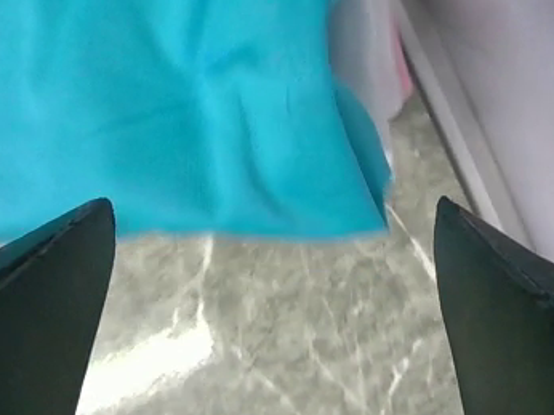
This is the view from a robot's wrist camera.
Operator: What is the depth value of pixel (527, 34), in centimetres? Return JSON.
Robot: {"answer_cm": 25}
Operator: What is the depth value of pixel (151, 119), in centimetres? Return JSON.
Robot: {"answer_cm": 26}
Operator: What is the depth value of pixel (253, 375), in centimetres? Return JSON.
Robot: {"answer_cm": 41}
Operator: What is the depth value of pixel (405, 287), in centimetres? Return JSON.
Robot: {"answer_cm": 40}
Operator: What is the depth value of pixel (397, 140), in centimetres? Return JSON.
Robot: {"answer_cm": 38}
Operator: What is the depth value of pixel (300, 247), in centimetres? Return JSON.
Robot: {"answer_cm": 39}
